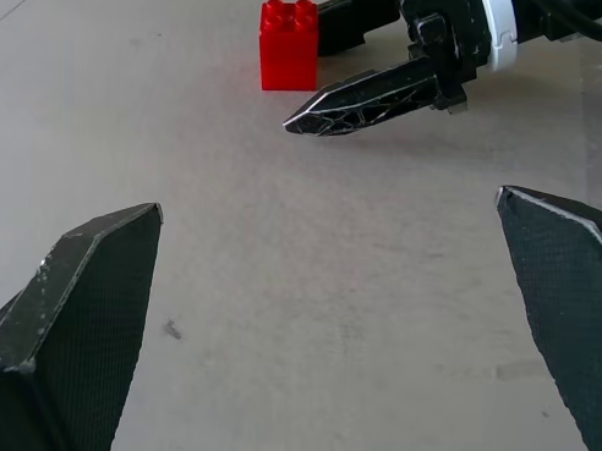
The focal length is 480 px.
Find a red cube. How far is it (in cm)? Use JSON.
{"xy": [290, 23], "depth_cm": 25.1}
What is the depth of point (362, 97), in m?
0.228
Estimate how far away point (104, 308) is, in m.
0.073
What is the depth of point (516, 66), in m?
0.273
